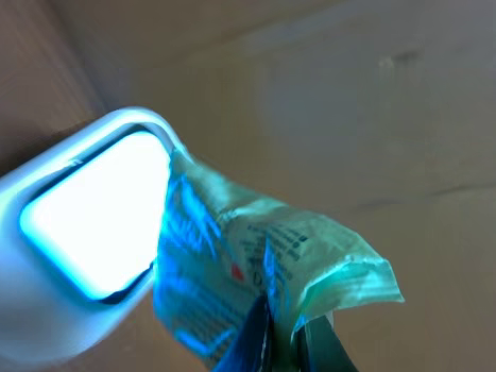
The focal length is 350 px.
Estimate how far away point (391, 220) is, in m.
0.28
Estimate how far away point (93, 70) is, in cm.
26.6
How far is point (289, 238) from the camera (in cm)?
9.4
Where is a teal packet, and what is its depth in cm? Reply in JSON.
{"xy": [248, 246], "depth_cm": 10.3}
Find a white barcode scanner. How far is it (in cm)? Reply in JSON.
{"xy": [53, 232], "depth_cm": 15.4}
